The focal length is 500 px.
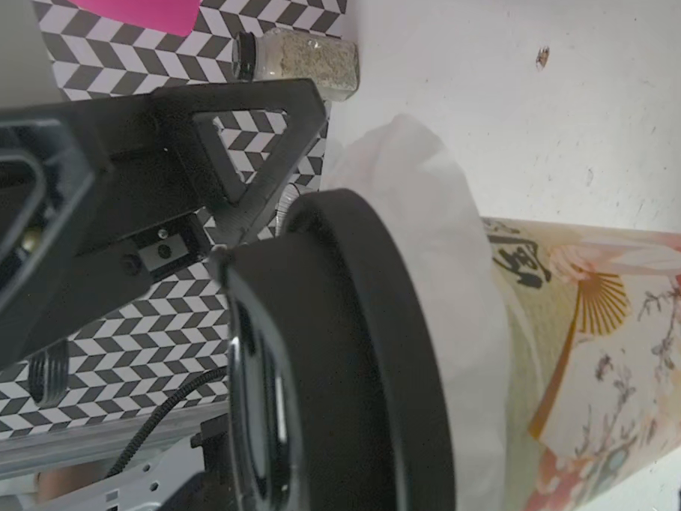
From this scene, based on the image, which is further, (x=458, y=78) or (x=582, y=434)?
(x=458, y=78)

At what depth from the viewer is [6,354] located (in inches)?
5.82

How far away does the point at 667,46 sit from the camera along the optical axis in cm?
19.9

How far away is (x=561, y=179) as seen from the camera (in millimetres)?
255

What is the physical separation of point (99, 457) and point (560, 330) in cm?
80.1

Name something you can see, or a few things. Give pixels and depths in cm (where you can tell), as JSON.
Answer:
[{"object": "leak-proof paper", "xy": [449, 223]}, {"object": "cup", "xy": [637, 348], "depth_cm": 10.9}, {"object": "black lid", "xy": [364, 403]}]

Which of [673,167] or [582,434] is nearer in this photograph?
[582,434]

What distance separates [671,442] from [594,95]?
6.63 inches

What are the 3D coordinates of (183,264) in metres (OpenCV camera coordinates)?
(-0.058, 0.002, 0.204)

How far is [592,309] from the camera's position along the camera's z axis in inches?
4.16

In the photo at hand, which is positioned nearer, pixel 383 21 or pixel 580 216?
pixel 580 216

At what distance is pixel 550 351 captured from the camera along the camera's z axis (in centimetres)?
9.7

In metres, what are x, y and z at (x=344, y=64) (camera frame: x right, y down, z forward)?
(0.007, -0.167, 0.460)

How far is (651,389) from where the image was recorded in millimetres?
111

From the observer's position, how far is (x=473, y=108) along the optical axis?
31.7cm

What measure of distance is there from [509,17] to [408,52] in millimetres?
113

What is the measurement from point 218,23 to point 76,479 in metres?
0.59

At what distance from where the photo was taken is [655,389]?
0.365 ft
